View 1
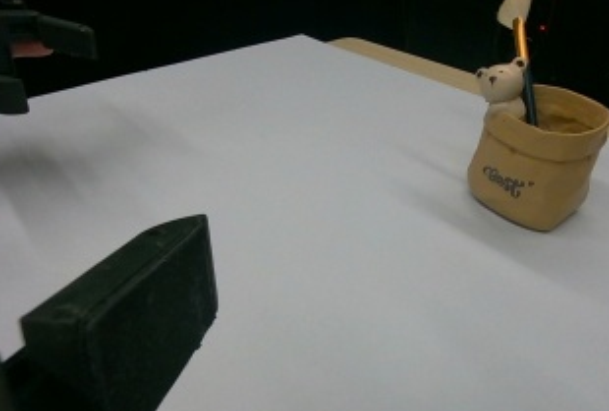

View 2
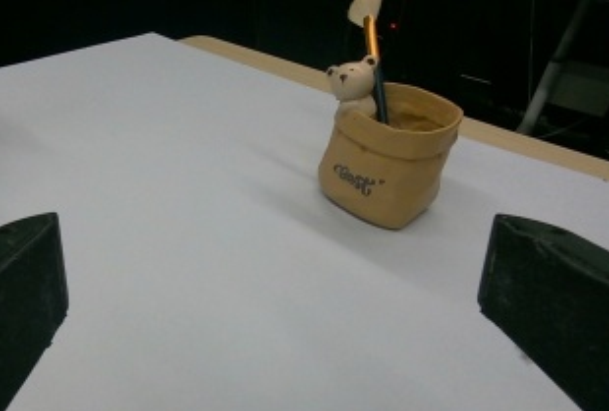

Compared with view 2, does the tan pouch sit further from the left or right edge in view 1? left
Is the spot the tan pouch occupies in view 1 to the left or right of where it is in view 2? right
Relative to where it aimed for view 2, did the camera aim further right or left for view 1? left
